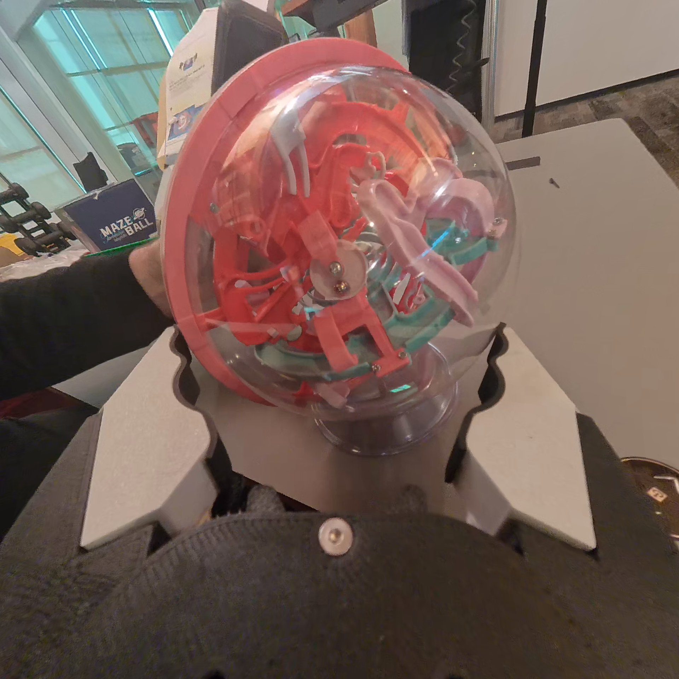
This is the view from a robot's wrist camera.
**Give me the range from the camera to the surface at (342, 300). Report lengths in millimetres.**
98

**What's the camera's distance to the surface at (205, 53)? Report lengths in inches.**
22.2

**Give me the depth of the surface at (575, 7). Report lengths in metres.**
2.784

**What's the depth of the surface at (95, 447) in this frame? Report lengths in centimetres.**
6.8

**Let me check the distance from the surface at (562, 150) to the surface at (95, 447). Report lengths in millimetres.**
667

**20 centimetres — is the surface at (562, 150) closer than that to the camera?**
No

